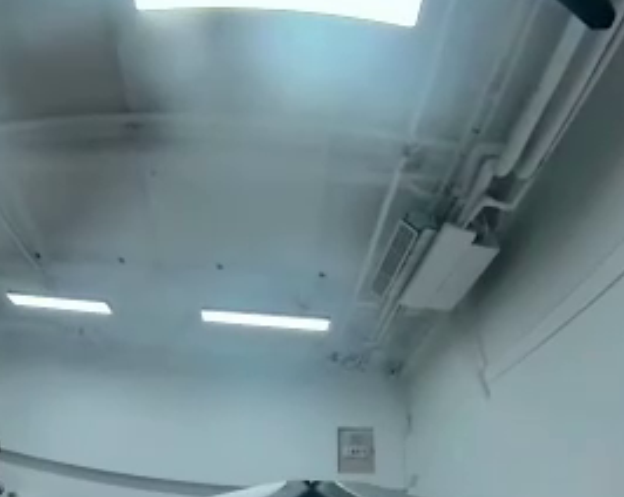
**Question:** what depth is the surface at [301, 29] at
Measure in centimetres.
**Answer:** Around 216.2 cm.

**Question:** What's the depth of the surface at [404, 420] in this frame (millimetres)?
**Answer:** Around 4294 mm.

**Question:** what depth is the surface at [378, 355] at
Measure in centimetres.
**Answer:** Around 458.2 cm.

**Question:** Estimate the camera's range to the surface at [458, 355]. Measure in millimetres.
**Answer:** Around 3268 mm.

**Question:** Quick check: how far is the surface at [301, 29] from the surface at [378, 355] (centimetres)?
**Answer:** Around 388.0 cm.

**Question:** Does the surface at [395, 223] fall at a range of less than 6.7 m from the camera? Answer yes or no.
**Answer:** Yes.

